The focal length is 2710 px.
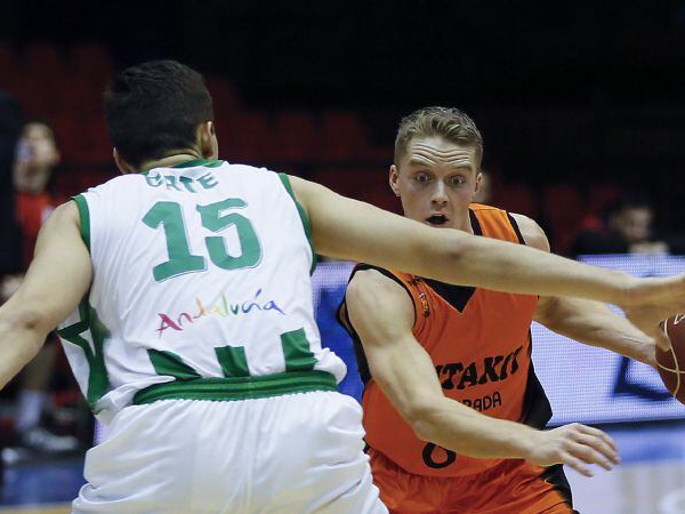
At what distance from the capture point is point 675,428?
17.8 m

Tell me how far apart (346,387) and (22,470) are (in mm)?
4888

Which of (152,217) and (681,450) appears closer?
(152,217)

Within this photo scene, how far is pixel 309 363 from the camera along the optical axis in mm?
5762

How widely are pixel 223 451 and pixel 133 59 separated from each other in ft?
75.3

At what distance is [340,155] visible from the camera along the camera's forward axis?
80.9 ft

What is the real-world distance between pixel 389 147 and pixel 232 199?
20550mm

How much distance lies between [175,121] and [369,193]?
1420cm

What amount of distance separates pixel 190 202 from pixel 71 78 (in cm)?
1917

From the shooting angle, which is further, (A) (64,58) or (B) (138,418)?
(A) (64,58)

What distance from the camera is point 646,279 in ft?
19.1

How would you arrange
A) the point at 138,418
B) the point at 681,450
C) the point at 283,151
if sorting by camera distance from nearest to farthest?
the point at 138,418 → the point at 681,450 → the point at 283,151

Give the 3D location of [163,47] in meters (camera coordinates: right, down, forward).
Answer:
(-1.86, -2.18, 28.11)

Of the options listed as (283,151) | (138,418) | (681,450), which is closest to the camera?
(138,418)

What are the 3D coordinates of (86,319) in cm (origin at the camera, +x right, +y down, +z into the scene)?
(-56, 13, 587)

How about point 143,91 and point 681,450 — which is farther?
point 681,450

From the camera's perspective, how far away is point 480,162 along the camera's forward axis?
8.06 meters

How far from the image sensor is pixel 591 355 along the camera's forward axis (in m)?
16.4

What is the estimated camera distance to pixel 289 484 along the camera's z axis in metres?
5.53

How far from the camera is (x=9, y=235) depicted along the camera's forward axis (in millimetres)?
14092

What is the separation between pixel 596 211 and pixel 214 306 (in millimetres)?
17561

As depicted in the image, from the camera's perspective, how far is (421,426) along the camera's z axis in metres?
6.58

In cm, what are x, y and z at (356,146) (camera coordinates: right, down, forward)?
(13, -103, 2527)
